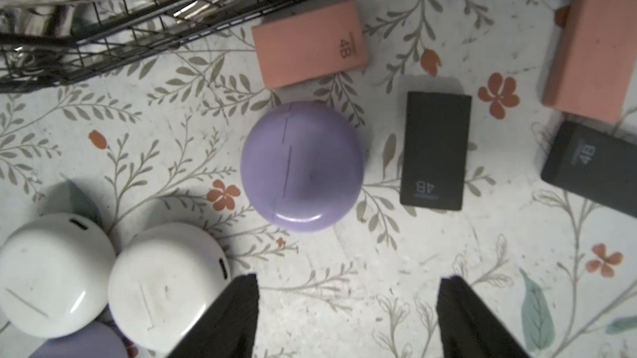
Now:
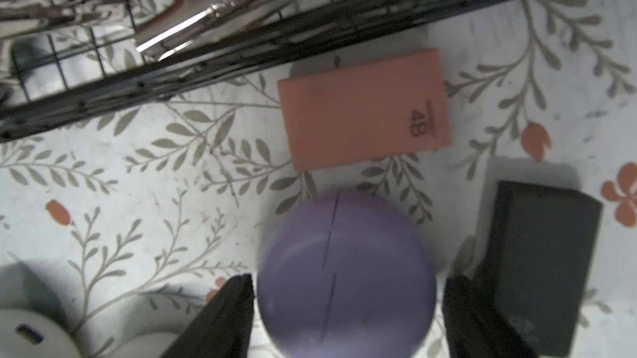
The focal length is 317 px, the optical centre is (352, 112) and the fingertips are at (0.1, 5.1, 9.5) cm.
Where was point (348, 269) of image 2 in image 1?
[300, 144]
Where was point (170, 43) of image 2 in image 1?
[180, 3]
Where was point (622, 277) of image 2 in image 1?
[500, 157]
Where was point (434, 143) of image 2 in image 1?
[357, 61]
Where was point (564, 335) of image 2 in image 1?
[456, 194]
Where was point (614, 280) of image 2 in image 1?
[495, 159]
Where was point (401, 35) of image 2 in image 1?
out of view
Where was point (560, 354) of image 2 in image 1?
[455, 208]
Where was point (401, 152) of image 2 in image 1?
[336, 71]
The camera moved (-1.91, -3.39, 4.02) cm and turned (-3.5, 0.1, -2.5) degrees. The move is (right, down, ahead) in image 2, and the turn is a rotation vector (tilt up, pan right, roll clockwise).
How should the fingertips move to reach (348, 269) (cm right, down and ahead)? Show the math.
Same point in image 1: (300, 144)
Lens distortion: small
With the camera's turn undone = (300, 144) rotated by (3.5, -0.1, 2.5) degrees = (299, 122)
Parallax in y = 122 - 269 = -147 px
Pixels from centre = 122 - 112 = 10 px
Depth = (focal length · move down - pixels from centre · move ahead) / parallax = (317 · (-3.39) - 10 · 4.02) / (-147) = (-1074.63 - 40.2) / (-147) = -1114.83 / (-147) = 7.6 cm
Right of the camera ≈ -0.1 cm
Down from the camera ≈ 3.5 cm
From the fingertips = (right, down, depth) - fingertips = (-0.1, 3.5, 7.6) - (0.1, 5.1, 9.5) = (-0.2, -1.6, -1.9) cm
Is that point where the fingertips would close? no
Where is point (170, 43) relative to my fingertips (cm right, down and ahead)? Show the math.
Same point in image 1: (180, 3)
Lens distortion: small, but non-square pixels can throw off triangulation
Depth ≈ 8.4 cm
Right of the camera = (x - centre x) · depth / focal length = (170 - 352) · 8.4 / 317 = -4.8 cm
Down from the camera = (y - centre y) · depth / focal length = (43 - 112) · 8.4 / 317 = -1.8 cm
From the fingertips = (right, down, depth) - fingertips = (-4.8, -1.8, 8.4) - (0.1, 5.1, 9.5) = (-4.9, -6.9, -1.1) cm
Is that point where the fingertips would close? no
